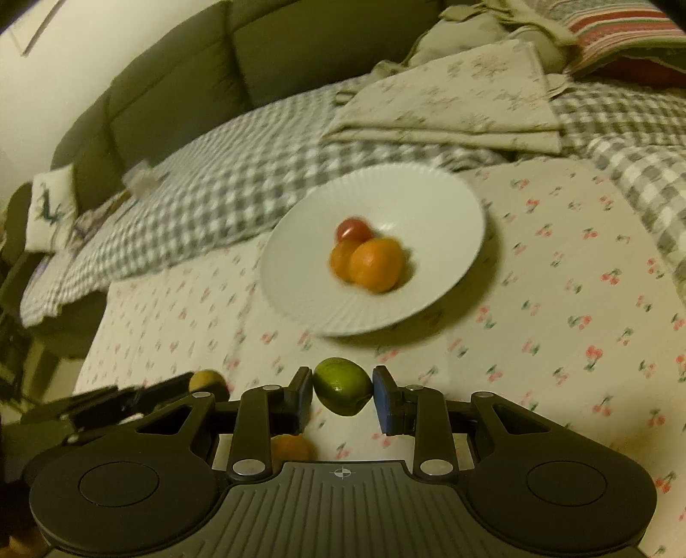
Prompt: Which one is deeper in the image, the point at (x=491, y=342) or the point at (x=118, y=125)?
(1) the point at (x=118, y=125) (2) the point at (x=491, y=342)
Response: 1

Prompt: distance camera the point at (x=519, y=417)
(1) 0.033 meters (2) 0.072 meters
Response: 2

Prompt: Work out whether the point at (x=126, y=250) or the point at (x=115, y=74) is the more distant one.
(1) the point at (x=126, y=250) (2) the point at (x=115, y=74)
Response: 2

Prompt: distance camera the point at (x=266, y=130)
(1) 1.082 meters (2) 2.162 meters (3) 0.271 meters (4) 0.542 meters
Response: 4

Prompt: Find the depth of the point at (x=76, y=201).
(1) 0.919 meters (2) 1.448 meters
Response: 1

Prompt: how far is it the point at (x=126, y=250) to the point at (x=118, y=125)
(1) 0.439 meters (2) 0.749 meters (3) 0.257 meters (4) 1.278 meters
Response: 2

